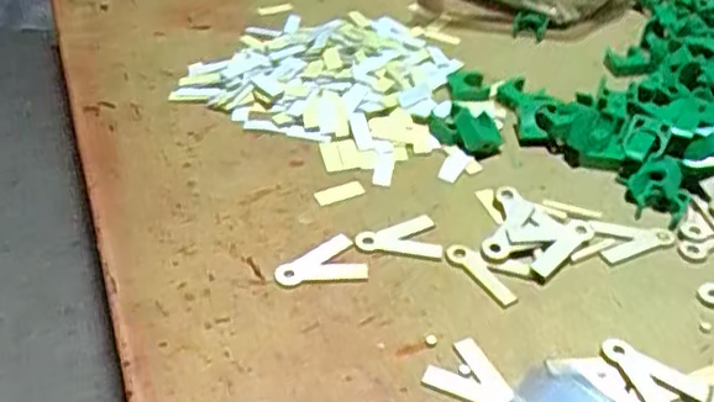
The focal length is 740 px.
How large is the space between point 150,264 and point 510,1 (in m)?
0.347

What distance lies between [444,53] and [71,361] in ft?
2.860

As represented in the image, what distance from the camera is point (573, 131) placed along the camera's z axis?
0.434 metres

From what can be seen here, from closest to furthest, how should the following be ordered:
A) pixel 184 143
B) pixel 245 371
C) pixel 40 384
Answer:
pixel 245 371 → pixel 184 143 → pixel 40 384

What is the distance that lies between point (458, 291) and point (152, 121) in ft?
0.760

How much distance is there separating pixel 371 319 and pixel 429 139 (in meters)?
0.148

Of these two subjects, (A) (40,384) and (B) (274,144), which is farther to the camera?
(A) (40,384)

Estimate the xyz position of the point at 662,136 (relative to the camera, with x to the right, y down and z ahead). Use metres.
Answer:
(0.177, -0.038, 0.428)

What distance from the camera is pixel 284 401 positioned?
317 mm

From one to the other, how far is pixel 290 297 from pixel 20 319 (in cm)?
100.9

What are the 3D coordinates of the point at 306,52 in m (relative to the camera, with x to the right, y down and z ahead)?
(-0.035, -0.104, 0.514)

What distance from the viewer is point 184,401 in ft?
1.032

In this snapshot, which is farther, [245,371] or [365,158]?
[365,158]

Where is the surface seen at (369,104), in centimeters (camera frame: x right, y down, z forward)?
(0.8, -6.2, 46.9)

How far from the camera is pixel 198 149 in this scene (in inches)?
17.74

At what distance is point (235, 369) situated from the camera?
328 millimetres

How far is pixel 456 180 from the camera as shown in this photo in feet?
1.416

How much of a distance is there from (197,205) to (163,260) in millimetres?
46

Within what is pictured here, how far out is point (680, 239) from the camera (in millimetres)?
394

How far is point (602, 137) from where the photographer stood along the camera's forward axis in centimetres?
43.9

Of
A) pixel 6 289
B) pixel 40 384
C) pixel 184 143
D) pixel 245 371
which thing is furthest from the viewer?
pixel 6 289

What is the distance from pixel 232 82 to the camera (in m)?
0.490

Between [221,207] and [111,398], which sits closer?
[221,207]
